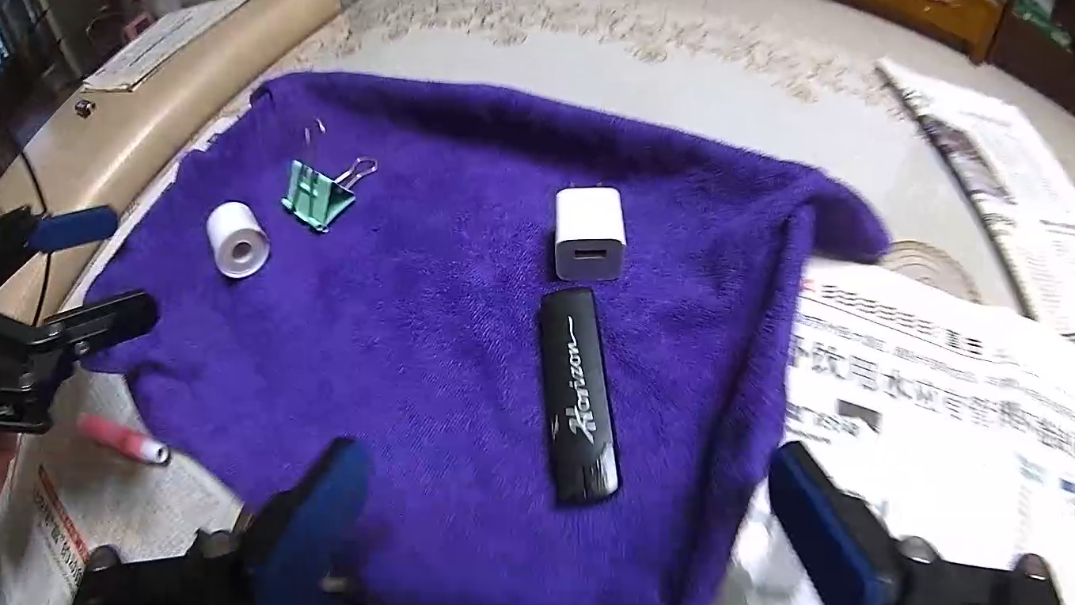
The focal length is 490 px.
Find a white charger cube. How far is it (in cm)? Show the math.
Pixel: (590, 234)
Edge pixels: (555, 234), (625, 234)
Apparent span = 625 − 555 = 70 px
True span ≈ 2.7 cm
Depth = focal length × true span ÷ apparent span = 490 × 2.7 ÷ 70 = 18.9 cm
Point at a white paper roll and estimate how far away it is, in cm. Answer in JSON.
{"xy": [236, 237], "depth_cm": 19.7}
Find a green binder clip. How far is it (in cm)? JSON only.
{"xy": [317, 195], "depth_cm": 22.1}
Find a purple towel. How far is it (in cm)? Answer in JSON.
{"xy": [440, 385], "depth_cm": 17.8}
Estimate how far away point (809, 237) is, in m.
0.171
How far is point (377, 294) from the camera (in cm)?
20.2
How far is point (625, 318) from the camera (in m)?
0.188
